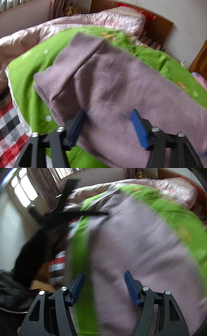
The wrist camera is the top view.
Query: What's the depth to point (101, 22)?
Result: about 38.3 inches
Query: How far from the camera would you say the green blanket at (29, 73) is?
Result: about 5.8 inches
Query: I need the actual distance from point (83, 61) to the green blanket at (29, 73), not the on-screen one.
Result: about 4.6 inches
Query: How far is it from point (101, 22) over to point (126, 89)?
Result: about 44.0 inches
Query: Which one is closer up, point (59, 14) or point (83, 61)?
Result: point (83, 61)
